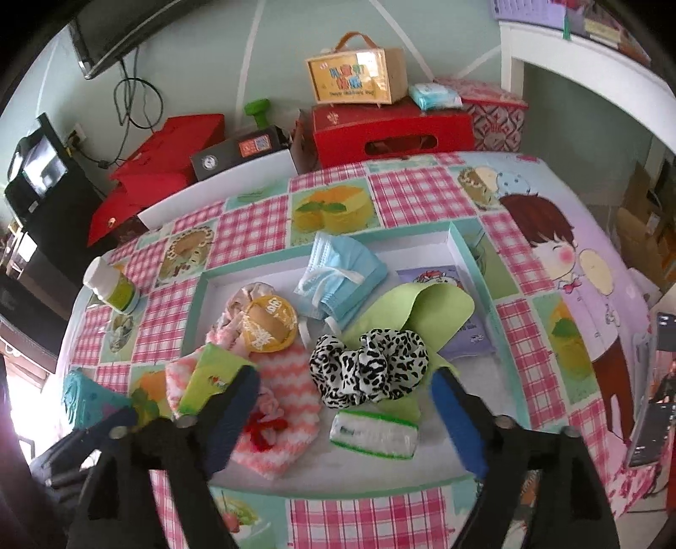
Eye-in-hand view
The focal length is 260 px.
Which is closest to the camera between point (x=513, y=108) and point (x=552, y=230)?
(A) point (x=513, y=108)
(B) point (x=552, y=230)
B
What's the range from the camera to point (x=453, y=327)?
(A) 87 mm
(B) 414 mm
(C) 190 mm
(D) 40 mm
C
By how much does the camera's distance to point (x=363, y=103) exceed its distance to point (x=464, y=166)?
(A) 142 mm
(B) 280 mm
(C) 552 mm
A
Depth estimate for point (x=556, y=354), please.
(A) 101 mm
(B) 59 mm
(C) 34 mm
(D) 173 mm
D
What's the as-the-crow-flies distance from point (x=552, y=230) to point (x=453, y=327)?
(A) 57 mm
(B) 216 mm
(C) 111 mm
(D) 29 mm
B
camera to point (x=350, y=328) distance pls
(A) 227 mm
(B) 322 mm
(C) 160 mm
A
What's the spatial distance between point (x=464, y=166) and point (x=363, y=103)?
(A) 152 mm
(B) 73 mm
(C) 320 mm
C
